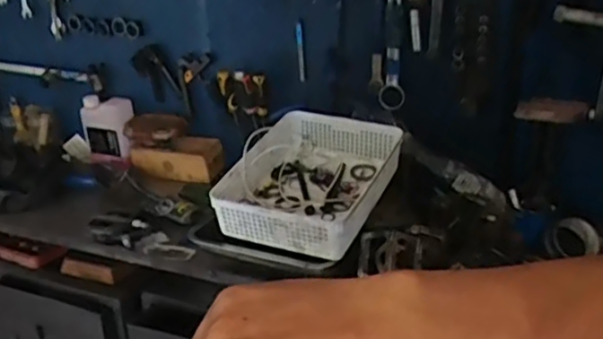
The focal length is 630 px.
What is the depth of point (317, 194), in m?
1.137
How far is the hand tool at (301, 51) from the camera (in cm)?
144.8
